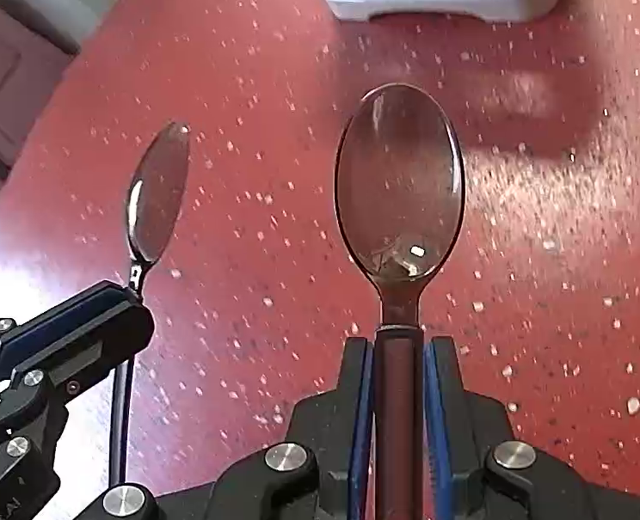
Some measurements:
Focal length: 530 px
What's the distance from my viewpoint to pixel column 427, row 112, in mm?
Approx. 132 millimetres
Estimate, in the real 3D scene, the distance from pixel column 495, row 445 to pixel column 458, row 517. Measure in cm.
Approx. 1.5 centimetres
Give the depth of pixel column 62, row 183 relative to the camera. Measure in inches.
Approx. 16.7 inches
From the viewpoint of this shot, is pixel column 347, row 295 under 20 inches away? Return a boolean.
True
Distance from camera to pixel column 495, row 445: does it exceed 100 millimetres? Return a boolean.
False
